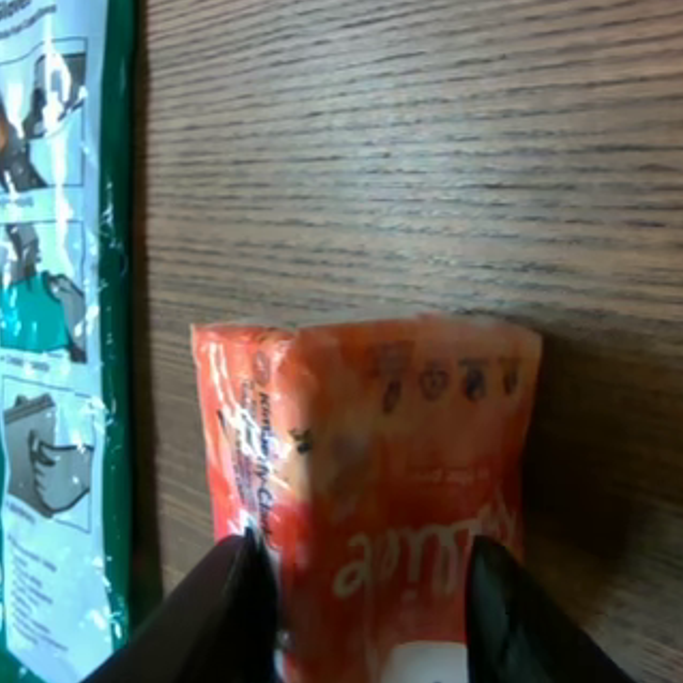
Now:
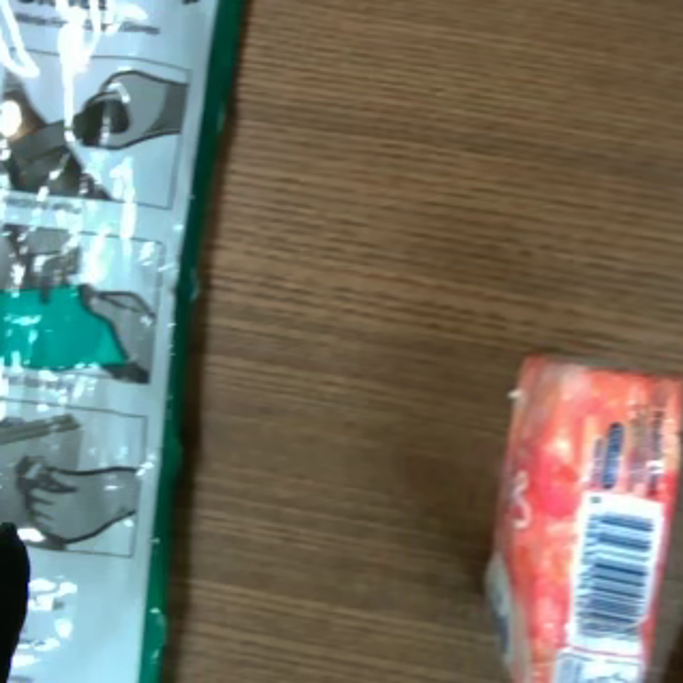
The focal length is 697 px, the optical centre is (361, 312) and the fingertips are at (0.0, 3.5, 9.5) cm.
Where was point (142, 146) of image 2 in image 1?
[60, 127]
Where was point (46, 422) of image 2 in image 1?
[37, 401]
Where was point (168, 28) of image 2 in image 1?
[63, 1]
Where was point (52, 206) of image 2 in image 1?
[22, 202]
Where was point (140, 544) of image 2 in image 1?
[94, 521]
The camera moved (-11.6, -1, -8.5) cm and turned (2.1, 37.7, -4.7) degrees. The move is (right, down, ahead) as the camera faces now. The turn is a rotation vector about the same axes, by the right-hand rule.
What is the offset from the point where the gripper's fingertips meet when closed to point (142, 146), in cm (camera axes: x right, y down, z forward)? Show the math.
Same point in image 1: (60, 127)
Lens distortion: small
With the camera's turn undone = (60, 127) rotated by (-2.1, -37.7, 4.7) degrees = (-838, -65)
Shift in x = -838 - 142 = -980 px
Pixels from centre = -838 - 361 = -1199 px
Depth = (focal length × move right - pixels from centre × move ahead) / shift = (697 × (-11.6) - (-1199) × (-8.5)) / (-980) = (-8085.2 - 10191.5) / (-980) = -18276.7 / (-980) = 18.6 cm
Right of the camera = (x - centre x) × depth / focal length = (142 - 361) × 18.6 / 697 = -5.8 cm
Down from the camera = (y - centre y) × depth / focal length = (146 - 312) × 18.6 / 697 = -4.4 cm
Offset = (right, down, depth) - fingertips = (-5.8, -4.4, 18.6) - (0.0, 3.5, 9.5) = (-5.8, -7.9, 9.1) cm
Would the fingertips close on that exact spot? no
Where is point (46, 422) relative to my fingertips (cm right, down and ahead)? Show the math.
Same point in image 1: (37, 401)
Lens distortion: small
With the camera's turn undone = (37, 401) rotated by (-2.1, -37.7, 4.7) degrees = (-1015, 444)
Shift in x = -1015 - 46 = -1061 px
Pixels from centre = -1015 - 361 = -1376 px
Depth = (focal length × move right - pixels from centre × move ahead) / shift = (697 × (-11.6) - (-1376) × (-8.5)) / (-1061) = (-8085.2 - 11696) / (-1061) = -19781.2 / (-1061) = 18.6 cm
Right of the camera = (x - centre x) × depth / focal length = (46 - 361) × 18.6 / 697 = -8.4 cm
Down from the camera = (y - centre y) × depth / focal length = (422 - 312) × 18.6 / 697 = 2.9 cm
Offset = (right, down, depth) - fingertips = (-8.4, 2.9, 18.6) - (0.0, 3.5, 9.5) = (-8.4, -0.6, 9.1) cm
Would the fingertips close on that exact spot? no
